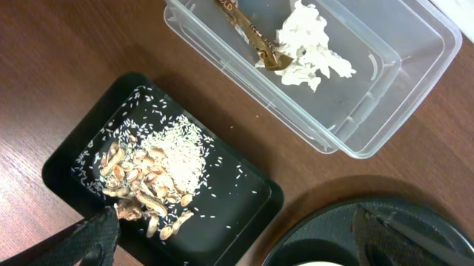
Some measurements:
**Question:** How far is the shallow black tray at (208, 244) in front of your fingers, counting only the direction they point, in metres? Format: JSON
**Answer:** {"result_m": 0.168}

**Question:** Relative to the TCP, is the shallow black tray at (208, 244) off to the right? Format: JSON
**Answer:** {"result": false}

